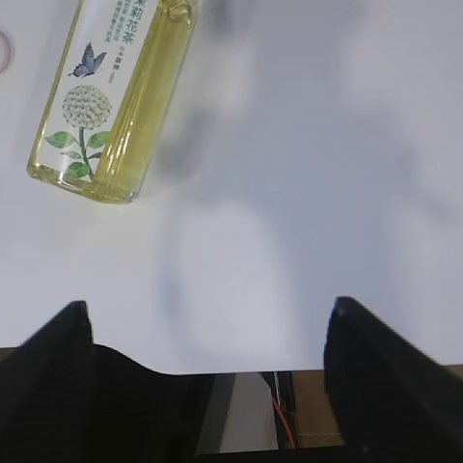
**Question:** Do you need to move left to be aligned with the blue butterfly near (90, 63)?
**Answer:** Yep

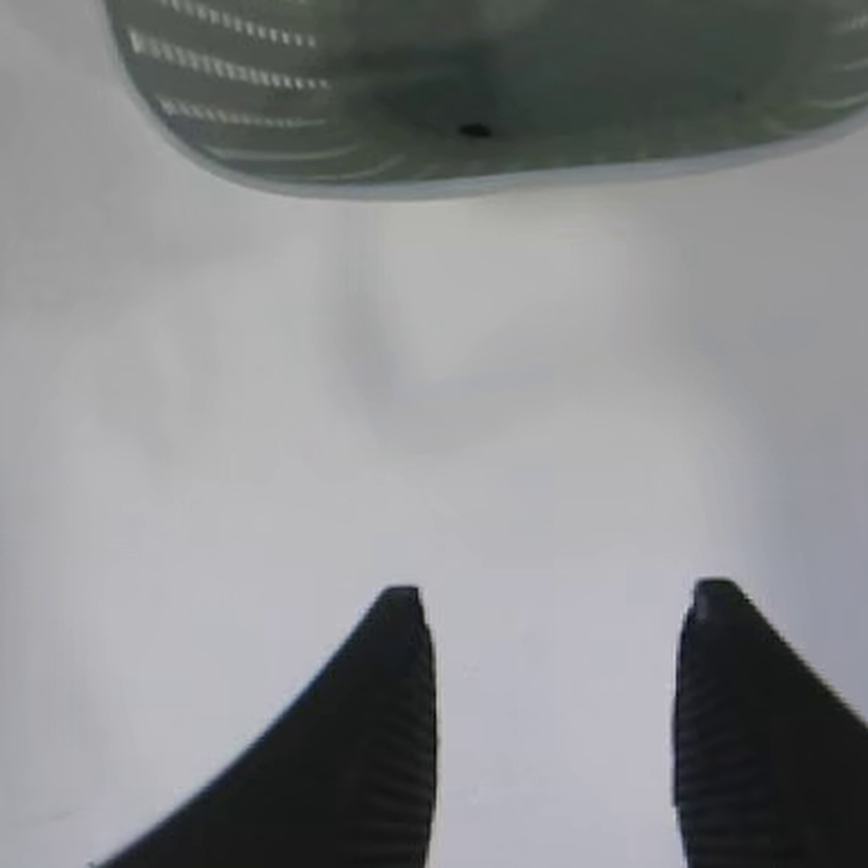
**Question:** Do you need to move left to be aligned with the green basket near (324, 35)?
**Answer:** Yep

